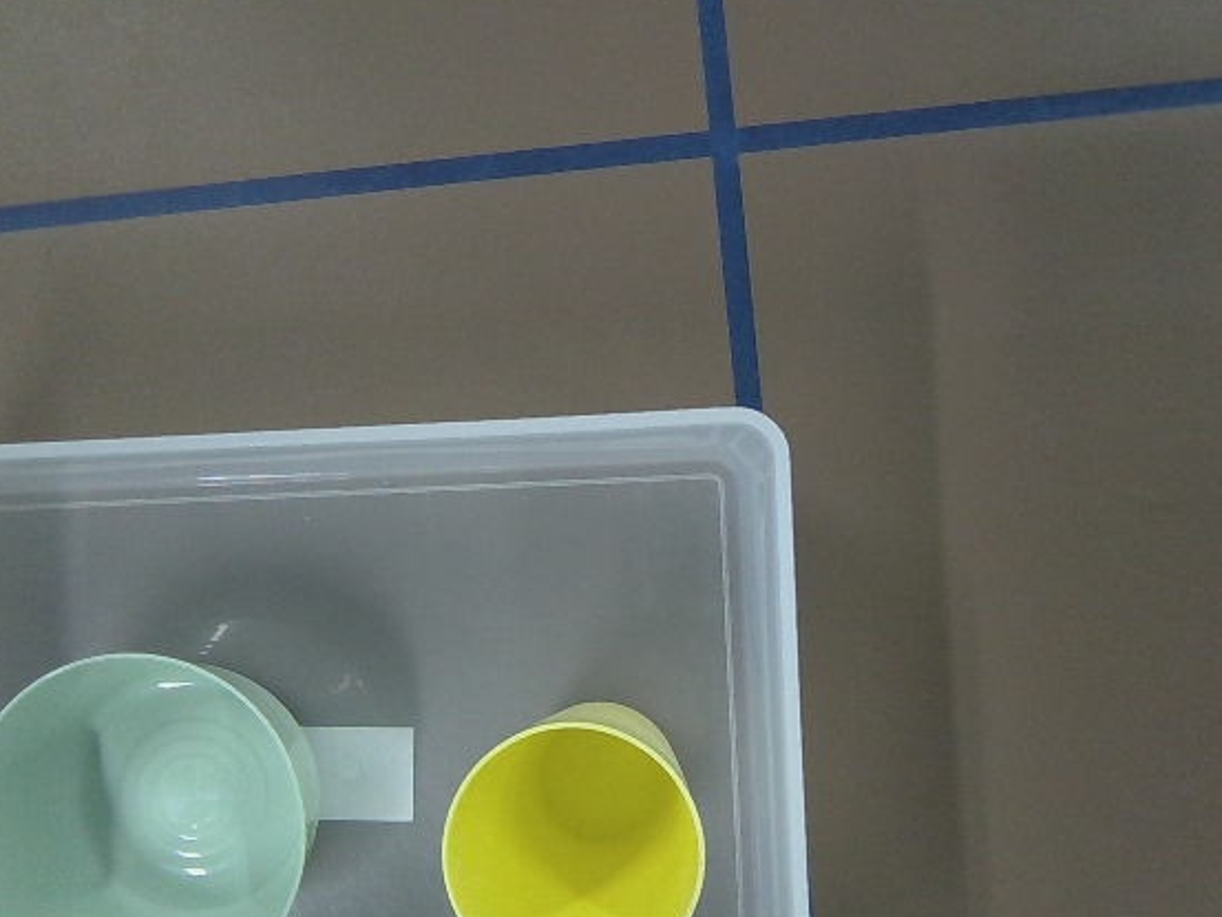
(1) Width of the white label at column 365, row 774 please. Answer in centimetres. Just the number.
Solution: 3.6
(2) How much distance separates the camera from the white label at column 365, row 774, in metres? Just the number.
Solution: 0.384
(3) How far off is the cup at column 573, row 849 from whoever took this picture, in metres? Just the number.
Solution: 0.365
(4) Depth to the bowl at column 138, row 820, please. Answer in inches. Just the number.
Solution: 14.9
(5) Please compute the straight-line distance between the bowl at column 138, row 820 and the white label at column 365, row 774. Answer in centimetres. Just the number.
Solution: 8.4
